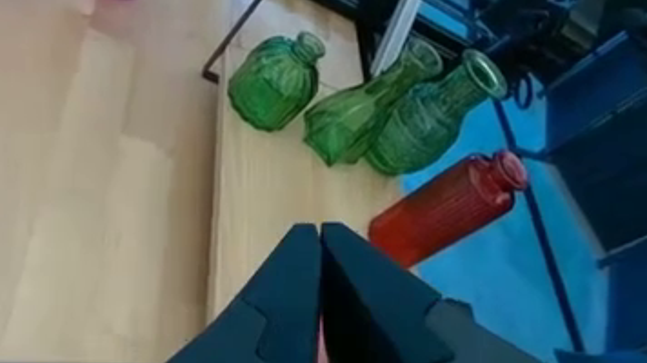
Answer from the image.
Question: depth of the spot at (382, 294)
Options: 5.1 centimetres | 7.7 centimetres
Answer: 7.7 centimetres

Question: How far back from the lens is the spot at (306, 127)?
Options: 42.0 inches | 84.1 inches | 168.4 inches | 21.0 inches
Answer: 21.0 inches

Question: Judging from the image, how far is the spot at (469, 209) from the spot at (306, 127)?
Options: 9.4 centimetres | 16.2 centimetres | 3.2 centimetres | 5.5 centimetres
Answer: 16.2 centimetres

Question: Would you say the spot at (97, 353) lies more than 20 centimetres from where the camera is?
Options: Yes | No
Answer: Yes

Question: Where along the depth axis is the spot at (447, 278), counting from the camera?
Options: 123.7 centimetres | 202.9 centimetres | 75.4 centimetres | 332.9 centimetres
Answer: 202.9 centimetres

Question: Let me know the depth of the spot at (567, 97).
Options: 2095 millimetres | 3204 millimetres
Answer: 3204 millimetres

